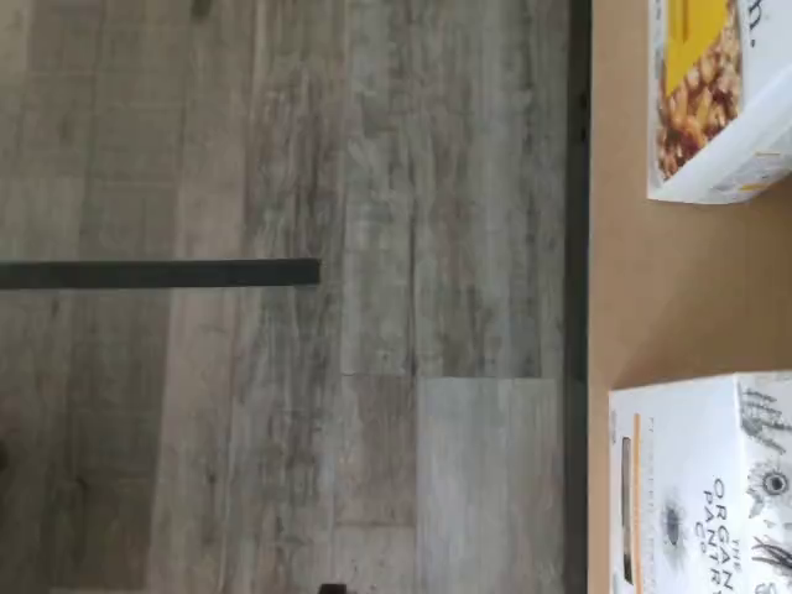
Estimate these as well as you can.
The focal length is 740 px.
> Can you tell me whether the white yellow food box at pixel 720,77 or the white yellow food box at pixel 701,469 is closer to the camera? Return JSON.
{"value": "white yellow food box at pixel 701,469"}
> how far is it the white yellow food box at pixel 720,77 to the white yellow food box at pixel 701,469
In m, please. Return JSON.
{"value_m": 0.172}
